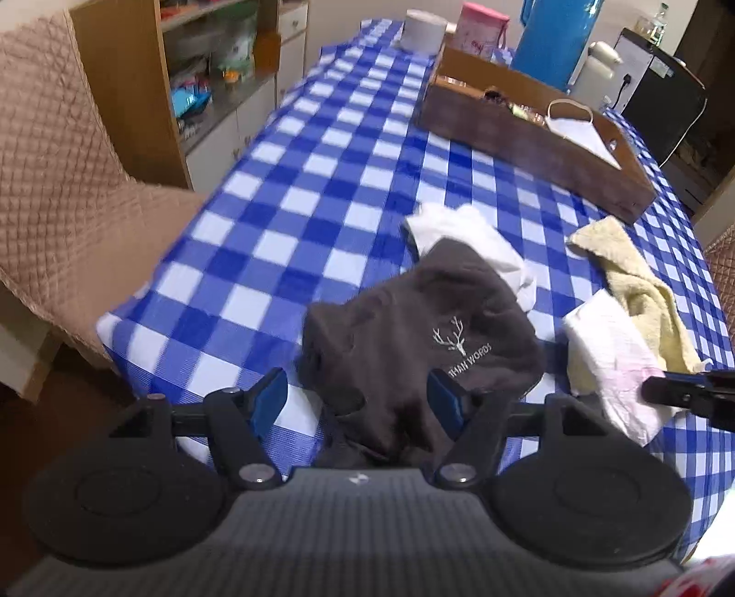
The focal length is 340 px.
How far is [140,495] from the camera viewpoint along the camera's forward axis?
0.046 metres

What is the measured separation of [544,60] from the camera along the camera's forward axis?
47.2cm

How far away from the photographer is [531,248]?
0.298m

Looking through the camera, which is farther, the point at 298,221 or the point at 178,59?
the point at 178,59

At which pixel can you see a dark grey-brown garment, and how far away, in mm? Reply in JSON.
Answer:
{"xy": [413, 340], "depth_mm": 193}

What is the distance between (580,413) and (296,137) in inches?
13.80

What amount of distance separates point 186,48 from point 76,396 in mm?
1089

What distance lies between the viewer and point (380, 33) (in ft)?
1.999

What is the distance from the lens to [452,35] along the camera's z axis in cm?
55.4

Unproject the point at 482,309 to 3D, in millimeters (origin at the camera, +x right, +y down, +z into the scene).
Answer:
(79, 12, 207)

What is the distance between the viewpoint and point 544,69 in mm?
486

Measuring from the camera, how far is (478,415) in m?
0.083

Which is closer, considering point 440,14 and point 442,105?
point 442,105

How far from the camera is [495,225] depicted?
0.306 metres

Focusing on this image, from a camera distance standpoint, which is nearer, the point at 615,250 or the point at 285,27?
the point at 615,250

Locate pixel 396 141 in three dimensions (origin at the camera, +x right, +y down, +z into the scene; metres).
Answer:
(0.043, -0.167, 0.356)

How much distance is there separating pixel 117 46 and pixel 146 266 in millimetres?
506

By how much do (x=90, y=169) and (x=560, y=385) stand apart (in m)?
0.944
